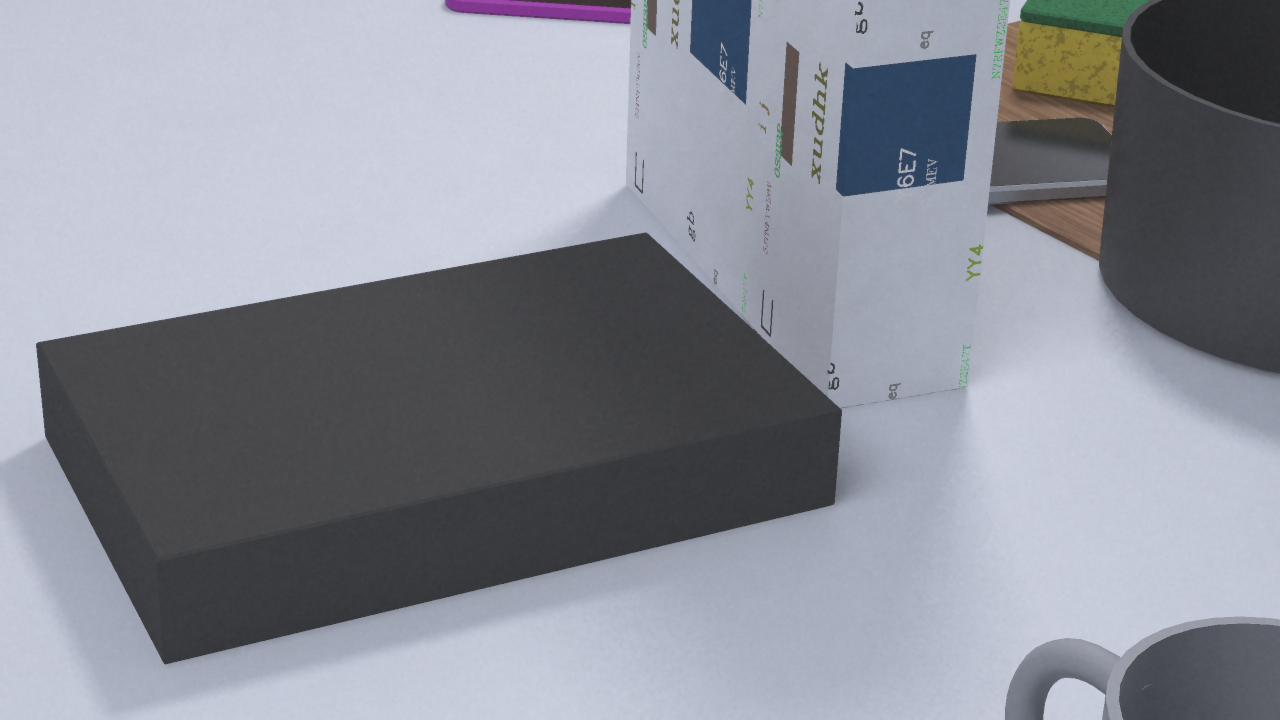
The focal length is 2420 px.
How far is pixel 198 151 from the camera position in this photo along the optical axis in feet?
3.403

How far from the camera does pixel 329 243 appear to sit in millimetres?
962

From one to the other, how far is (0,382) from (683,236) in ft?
0.894

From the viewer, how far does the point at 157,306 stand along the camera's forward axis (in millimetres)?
910

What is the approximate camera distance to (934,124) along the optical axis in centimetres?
81.4

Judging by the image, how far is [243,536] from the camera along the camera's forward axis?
0.703m

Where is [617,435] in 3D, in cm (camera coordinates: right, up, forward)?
(-0.7, -2.4, 76.1)

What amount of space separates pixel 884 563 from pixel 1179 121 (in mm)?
216

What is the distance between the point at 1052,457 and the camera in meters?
0.831

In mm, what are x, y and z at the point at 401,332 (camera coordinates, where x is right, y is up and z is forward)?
(-81, 9, 817)

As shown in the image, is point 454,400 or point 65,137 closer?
point 454,400

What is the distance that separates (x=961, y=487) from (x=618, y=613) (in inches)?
5.49

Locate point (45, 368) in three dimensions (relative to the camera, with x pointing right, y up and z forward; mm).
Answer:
(-196, -3, 796)

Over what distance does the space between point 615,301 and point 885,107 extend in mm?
117

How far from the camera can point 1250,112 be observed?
3.291 ft

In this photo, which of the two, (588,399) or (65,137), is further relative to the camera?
(65,137)

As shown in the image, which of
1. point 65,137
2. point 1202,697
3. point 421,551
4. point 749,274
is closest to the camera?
point 1202,697

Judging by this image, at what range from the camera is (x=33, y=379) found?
0.858 meters

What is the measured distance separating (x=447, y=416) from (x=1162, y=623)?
232mm

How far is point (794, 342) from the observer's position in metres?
0.872

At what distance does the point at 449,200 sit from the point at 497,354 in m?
0.208

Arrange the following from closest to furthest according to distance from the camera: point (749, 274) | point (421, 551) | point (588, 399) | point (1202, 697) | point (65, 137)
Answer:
point (1202, 697) → point (421, 551) → point (588, 399) → point (749, 274) → point (65, 137)
